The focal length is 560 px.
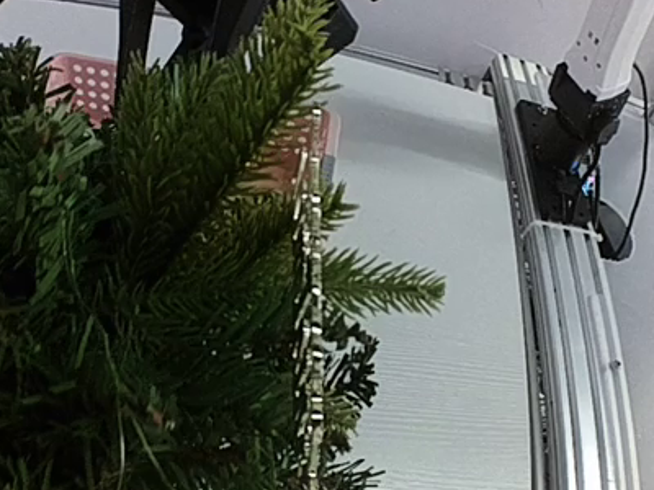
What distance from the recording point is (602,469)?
17.66 inches

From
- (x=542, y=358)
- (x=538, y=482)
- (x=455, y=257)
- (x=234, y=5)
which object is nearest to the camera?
(x=234, y=5)

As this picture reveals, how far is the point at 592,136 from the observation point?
56.9 centimetres

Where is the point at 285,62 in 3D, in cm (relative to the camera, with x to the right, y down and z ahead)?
(-1.0, -4.2, 12.4)

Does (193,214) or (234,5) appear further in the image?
(234,5)

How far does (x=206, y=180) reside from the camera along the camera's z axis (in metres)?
0.129

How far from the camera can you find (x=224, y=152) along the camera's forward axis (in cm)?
12.8

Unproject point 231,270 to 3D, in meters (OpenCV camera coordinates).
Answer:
(-0.023, 0.006, 0.131)

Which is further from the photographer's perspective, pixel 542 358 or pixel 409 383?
pixel 542 358

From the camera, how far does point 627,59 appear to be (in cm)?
48.7

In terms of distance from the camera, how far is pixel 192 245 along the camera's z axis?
0.131 metres

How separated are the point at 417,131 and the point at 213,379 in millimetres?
562

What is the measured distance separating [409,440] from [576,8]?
617mm

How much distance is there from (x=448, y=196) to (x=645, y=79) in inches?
17.66

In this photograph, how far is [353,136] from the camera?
0.622 m

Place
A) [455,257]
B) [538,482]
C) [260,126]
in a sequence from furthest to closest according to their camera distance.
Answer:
[455,257] > [538,482] > [260,126]

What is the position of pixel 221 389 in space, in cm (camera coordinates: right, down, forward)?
(-2.6, 3.6, 13.3)

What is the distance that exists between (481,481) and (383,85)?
0.481 m

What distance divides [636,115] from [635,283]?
355 millimetres

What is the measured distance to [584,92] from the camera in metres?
0.535

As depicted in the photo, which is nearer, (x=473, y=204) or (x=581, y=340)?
(x=581, y=340)

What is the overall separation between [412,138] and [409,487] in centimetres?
39.5

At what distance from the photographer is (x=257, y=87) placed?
0.126 metres
